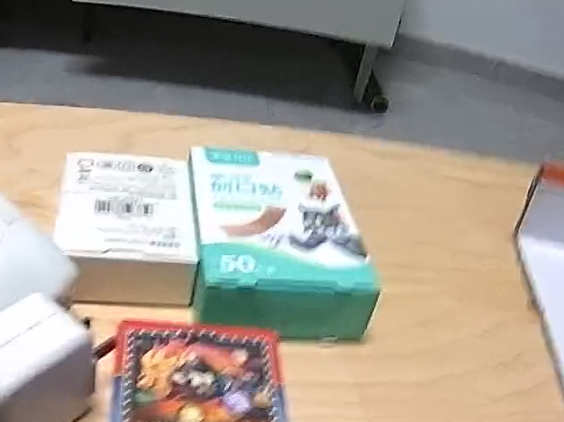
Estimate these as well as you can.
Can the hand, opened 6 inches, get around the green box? yes
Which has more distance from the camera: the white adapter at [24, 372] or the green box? the green box
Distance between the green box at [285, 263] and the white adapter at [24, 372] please ~4.5 inches
